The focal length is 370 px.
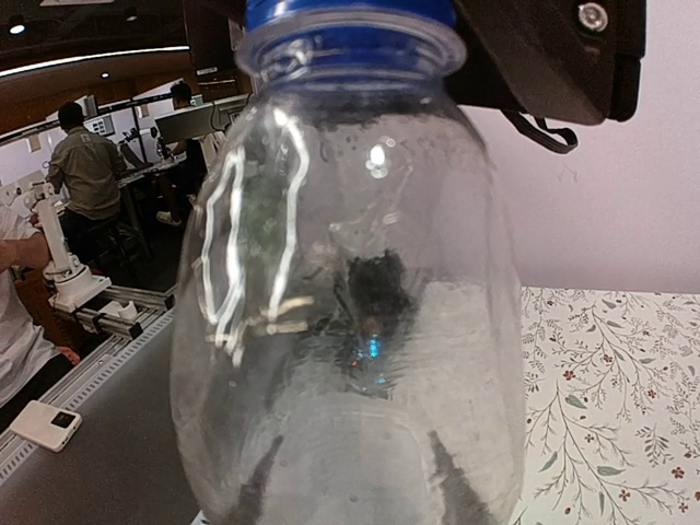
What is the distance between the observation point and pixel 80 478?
13.95 inches

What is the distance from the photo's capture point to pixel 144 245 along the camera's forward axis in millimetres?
3129

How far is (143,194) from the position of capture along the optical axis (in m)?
3.385

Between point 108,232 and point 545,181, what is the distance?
322.4 centimetres

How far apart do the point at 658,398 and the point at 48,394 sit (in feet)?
3.247

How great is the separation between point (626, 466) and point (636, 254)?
45.0 centimetres

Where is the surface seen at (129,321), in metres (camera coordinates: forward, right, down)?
(0.674, -0.460, 0.126)

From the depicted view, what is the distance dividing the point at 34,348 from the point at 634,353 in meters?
1.263

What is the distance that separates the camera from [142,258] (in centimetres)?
317.0

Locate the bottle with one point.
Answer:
[351, 328]

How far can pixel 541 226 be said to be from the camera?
0.634 meters

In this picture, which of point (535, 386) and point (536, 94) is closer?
point (536, 94)

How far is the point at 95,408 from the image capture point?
1.577 feet

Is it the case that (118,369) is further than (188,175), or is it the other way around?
(188,175)

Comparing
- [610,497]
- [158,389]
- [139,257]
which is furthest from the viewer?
[139,257]

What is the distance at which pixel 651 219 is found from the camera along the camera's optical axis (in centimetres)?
54.0

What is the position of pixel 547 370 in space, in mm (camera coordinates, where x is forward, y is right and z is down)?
(455, 272, 152)

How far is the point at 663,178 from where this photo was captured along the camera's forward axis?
50.1 cm
